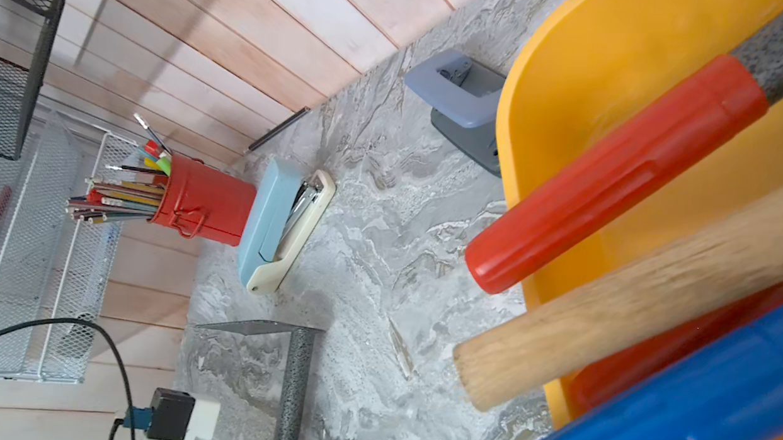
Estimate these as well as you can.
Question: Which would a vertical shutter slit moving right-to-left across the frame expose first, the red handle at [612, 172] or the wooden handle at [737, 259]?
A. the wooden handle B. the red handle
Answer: A.

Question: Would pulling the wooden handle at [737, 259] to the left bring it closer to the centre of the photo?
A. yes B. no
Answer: A.

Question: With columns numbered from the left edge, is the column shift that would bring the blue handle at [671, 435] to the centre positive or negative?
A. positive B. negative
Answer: B.

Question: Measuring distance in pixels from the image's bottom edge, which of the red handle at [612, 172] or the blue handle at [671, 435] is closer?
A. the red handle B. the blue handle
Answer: B.

